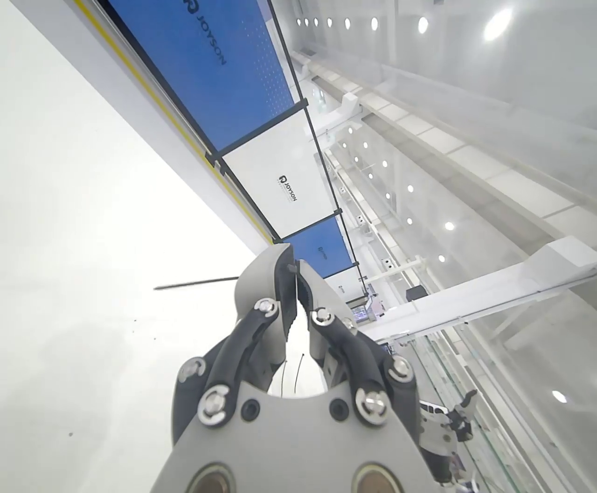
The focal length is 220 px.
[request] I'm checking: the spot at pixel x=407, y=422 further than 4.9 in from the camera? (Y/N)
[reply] N
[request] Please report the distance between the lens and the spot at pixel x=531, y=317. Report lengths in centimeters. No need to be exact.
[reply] approximately 286 cm
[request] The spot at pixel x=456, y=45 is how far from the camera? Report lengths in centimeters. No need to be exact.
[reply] approximately 275 cm
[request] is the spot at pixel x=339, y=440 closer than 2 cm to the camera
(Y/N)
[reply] N
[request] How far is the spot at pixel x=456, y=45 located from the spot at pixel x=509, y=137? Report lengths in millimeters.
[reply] approximately 1457 mm
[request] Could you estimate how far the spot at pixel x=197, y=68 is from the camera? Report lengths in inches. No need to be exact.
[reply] approximately 57 in
